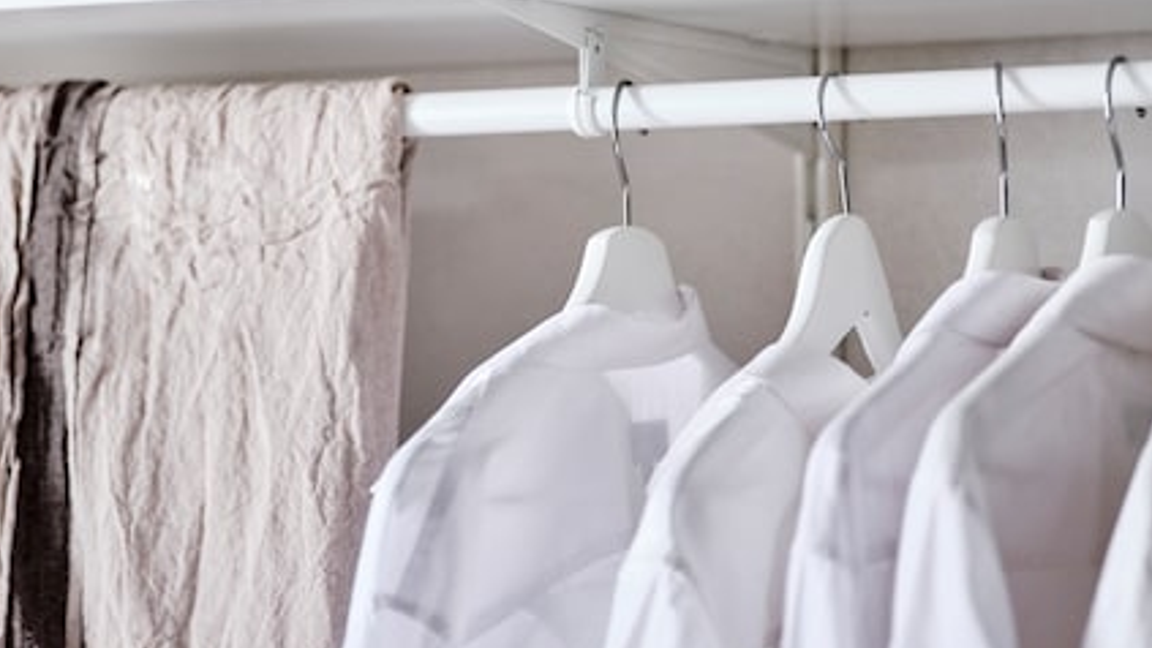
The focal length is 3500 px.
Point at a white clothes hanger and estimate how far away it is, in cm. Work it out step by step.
Position in the image: (842, 276)
Opposite edges: (823, 74), (875, 368)
Span in pixels = sqrt((875 - 823)^2 + (368 - 74)^2) = 299 px
True span ≈ 15.6 cm
Distance from the camera = focal length * true span / span in pixels = 3500 * 15.6 / 299 = 182.6 cm
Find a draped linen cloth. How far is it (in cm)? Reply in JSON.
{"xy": [235, 363], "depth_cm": 193.8}
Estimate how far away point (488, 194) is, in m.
2.237
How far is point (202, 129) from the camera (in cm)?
199.0
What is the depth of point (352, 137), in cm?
194.6
